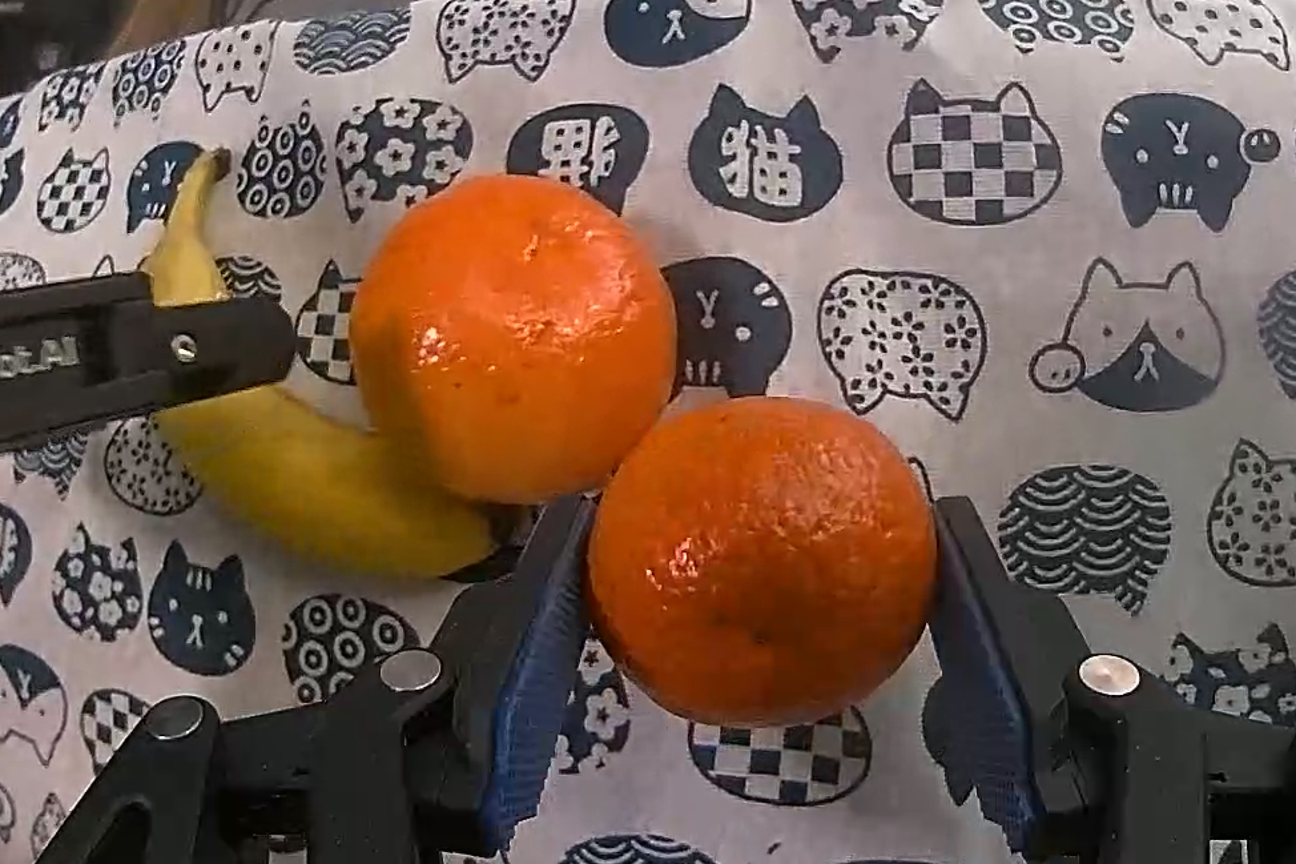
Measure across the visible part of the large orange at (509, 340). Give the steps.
Actual size ≈ 6.3 cm
Edge pixels: (412, 456), (614, 217)
Size in the image = √((614 - 412)² + (456 - 217)²) = 313 px
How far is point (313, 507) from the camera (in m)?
0.162
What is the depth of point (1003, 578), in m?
0.092
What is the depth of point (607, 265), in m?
0.155
